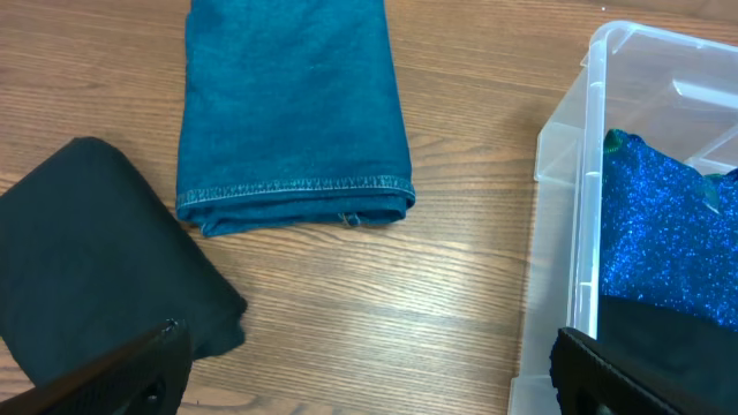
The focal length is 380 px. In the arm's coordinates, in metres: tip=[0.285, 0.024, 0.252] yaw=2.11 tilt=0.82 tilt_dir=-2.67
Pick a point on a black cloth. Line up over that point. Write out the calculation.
Black cloth: at (93, 254)
Spot straight below the gripper: (348, 348)
Offset right in the picture ≈ -0.215 m
Offset up in the picture ≈ 0.071 m
Picture right, in the arm's axes = (cos(yaw), sin(yaw)) = (cos(2.11), sin(2.11)) = (-0.513, 0.858)
Picture up, in the arm's axes = (-sin(yaw), cos(yaw)) = (-0.858, -0.513)
Move = offset right × picture right + offset up × picture up = -0.215 × (-0.513, 0.858) + 0.071 × (-0.858, -0.513) = (0.049, -0.221) m
New position = tip + move = (0.285, 0.024) + (0.049, -0.221) = (0.334, -0.197) m
Distance to move = √(0.049² + (-0.221)²) = 0.226 m
Lined up before the move (within 0.02 m)? 0.226 ≥ 0.02, so no
